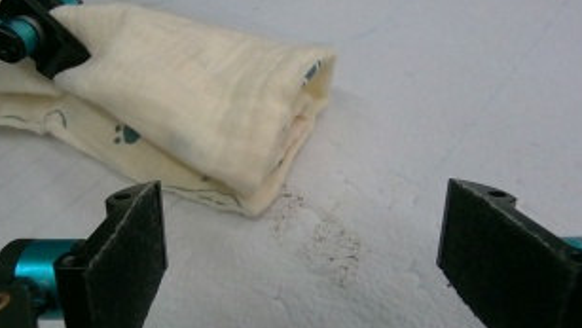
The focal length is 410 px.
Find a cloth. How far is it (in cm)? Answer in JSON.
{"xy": [190, 103], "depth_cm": 15.6}
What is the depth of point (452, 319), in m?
0.129
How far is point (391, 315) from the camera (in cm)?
13.2
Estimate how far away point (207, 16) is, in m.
0.258
